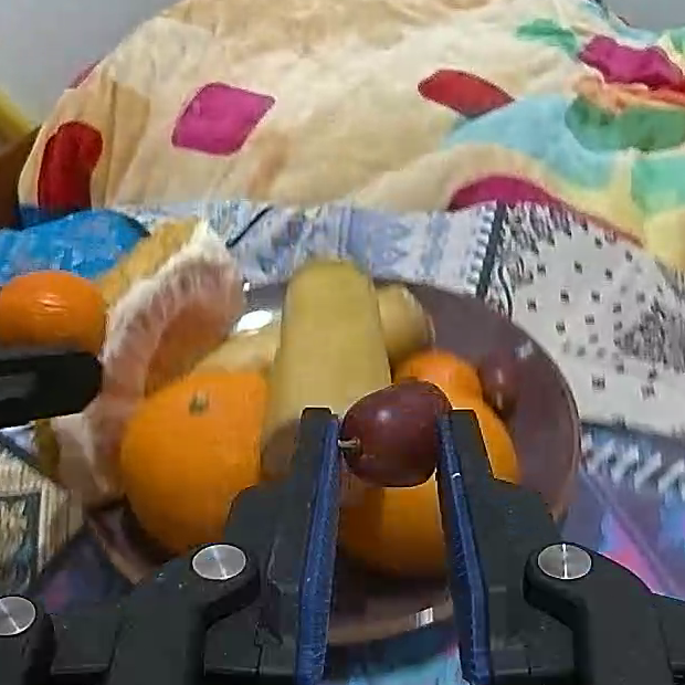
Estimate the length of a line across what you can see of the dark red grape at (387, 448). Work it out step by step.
Real span ≈ 2.0 cm
Edges: (378, 485), (404, 381)
Span in pixels = √((404 - 378)² + (485 - 381)²) = 107 px
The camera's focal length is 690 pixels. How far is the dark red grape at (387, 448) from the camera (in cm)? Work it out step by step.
Depth = focal length × real span / span in pixels = 690 × 2.0 / 107 = 12.9 cm
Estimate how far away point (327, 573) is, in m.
0.08
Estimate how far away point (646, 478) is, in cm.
24.7
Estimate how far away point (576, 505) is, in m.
0.24
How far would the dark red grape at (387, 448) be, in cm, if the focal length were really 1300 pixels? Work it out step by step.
Depth = focal length × real span / span in pixels = 1300 × 2.0 / 107 = 24.3 cm
